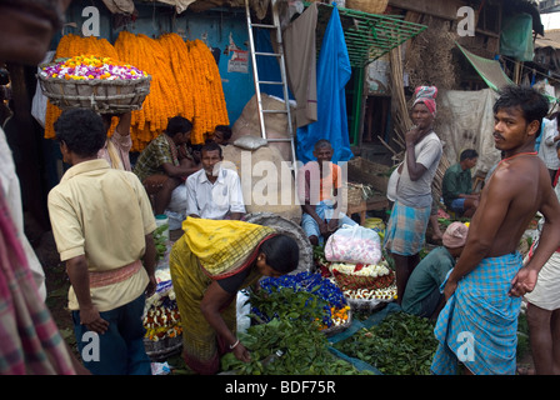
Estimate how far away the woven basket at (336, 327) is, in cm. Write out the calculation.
Opposite edges: (326, 335), (352, 317)
Physical size ~ 27.6 cm
Size in the image = sqrt((352 - 326)**2 + (335 - 317)**2) = 32 px
Focal length ~ 390 px
Depth = focal length * physical size / size in the image = 390 * 27.6 / 32 = 336.4 cm
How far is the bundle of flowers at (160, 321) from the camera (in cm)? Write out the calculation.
Opposite edges: (162, 297), (162, 339)
Physical size ~ 31.9 cm
Size in the image = 339 - 297 = 42 px
Depth = focal length * physical size / size in the image = 390 * 31.9 / 42 = 296.2 cm
